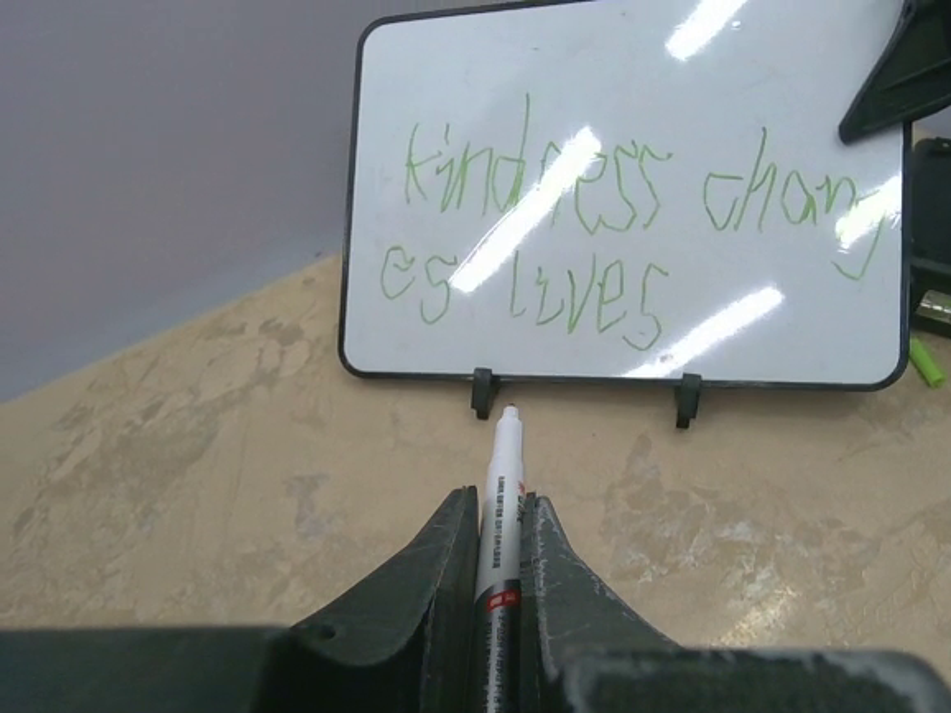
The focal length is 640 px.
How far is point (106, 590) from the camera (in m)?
0.42
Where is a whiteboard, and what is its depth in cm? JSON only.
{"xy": [612, 188], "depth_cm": 47.9}
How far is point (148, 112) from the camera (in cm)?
51.2
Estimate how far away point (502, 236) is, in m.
0.49
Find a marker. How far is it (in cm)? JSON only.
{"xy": [505, 489], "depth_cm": 13.1}
